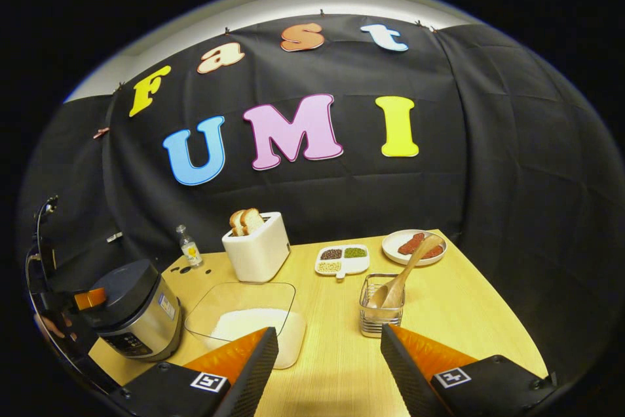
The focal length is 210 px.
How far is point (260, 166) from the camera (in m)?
0.750
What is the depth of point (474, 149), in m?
0.697
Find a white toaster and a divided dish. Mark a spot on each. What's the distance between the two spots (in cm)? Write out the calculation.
White toaster: at (256, 248), depth: about 54.5 cm
Divided dish: at (342, 258), depth: about 63.3 cm
Difference across the image: about 24.4 cm
Depth difference = 63.3 - 54.5 = 8.8 cm
Total distance = sqrt(difference across the image^2 + depth difference^2) = sqrt(24.4^2 + 8.8^2) = 25.9 cm
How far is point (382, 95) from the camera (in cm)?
65.5
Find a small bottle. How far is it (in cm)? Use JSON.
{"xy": [189, 245], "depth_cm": 68.7}
